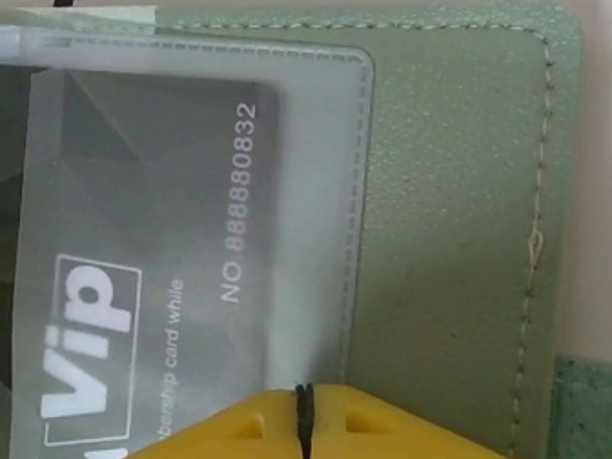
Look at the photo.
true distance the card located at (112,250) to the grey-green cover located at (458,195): 5.0 centimetres
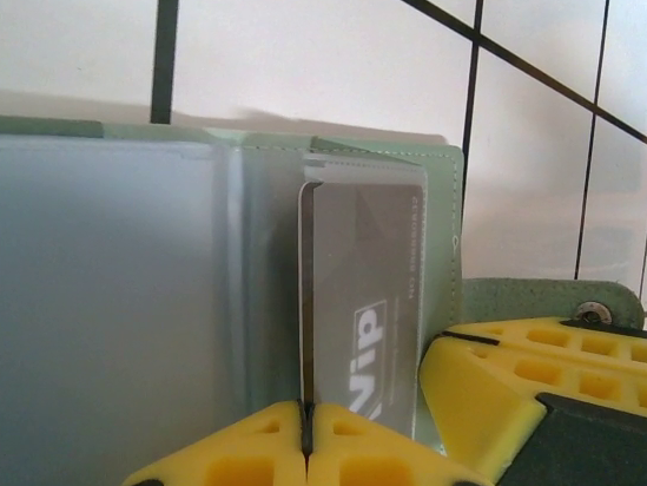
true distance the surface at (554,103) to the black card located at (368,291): 13.1 centimetres
